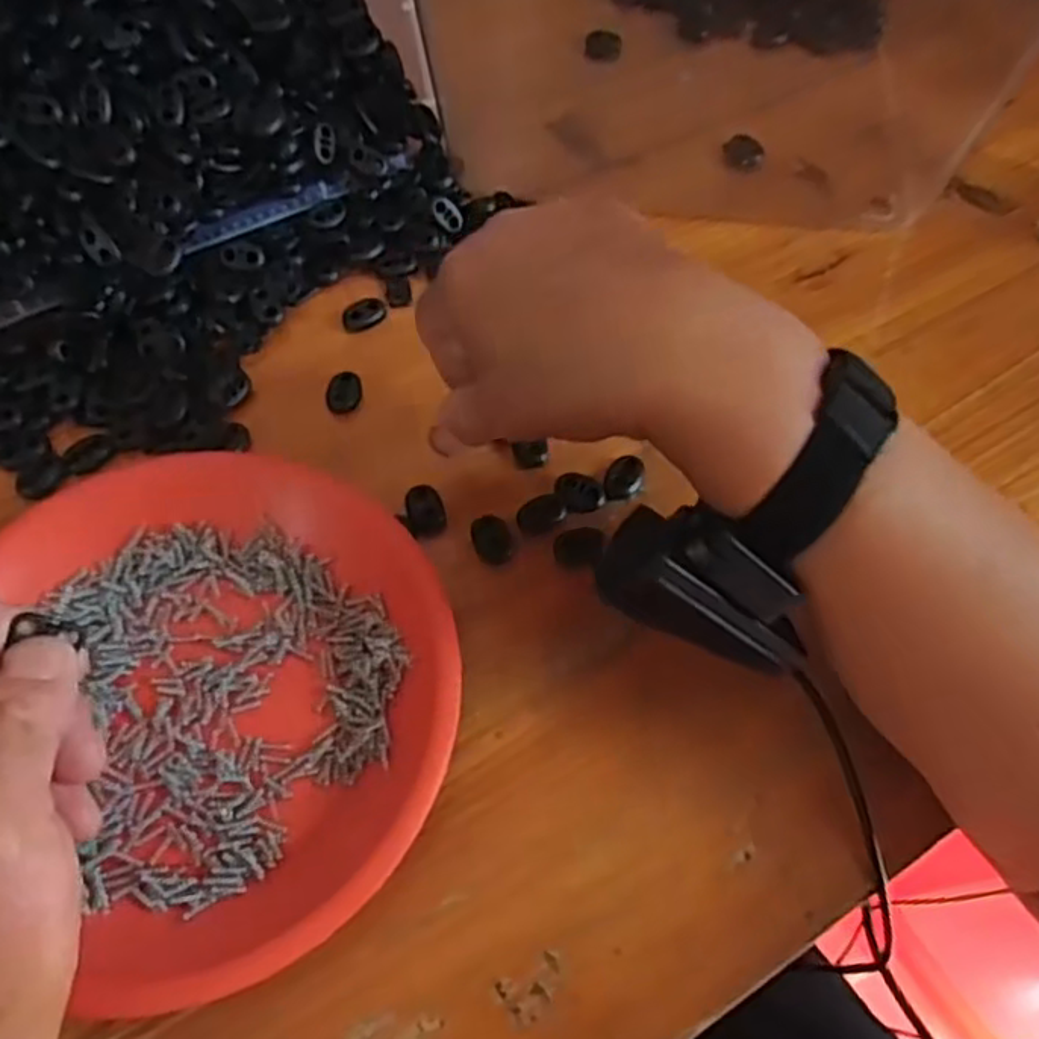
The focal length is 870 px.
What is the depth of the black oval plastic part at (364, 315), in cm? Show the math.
Edge pixels: (342, 323), (386, 305)
True span ≈ 2.3 cm
Span in pixels = √((386 - 342)² + (323 - 305)²) = 48 px
Depth = focal length · true span / span in pixels = 870 · 2.3 / 48 = 41.7 cm
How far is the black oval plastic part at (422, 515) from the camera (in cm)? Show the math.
Edge pixels: (424, 484), (424, 539)
True span ≈ 2.3 cm
Span in pixels = 539 - 484 = 55 px
Depth = focal length · true span / span in pixels = 870 · 2.3 / 55 = 36.4 cm
